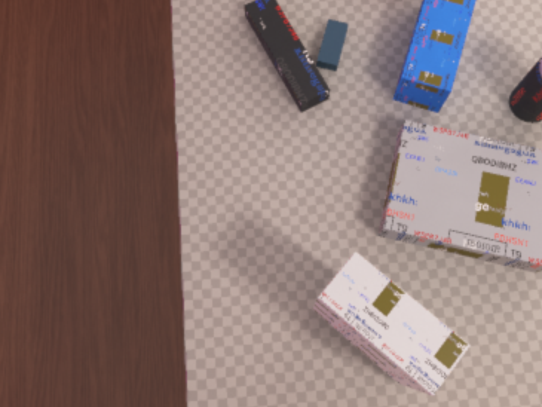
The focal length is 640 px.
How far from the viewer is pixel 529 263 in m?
0.819

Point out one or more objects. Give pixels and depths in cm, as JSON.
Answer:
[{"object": "block", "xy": [331, 45], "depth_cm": 92.6}, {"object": "box", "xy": [287, 52], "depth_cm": 91.0}]

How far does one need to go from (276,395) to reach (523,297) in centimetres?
35.0

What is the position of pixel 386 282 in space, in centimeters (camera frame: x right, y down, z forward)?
(11.8, 8.0, 65.9)

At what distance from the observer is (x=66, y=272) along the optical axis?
1.690 metres

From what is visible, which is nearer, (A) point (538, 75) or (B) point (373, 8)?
(A) point (538, 75)

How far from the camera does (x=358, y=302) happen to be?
65.6cm

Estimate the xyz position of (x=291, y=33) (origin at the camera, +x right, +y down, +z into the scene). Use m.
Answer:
(0.031, -0.249, 0.916)

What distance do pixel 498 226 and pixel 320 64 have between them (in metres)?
0.339

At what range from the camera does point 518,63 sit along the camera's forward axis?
932 mm

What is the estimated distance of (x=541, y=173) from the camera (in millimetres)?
835

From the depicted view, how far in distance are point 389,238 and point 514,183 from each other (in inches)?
7.02

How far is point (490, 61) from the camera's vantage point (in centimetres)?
93.5

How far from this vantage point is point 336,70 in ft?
3.072

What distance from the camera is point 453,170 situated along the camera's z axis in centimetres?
84.0

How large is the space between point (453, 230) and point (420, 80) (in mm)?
203
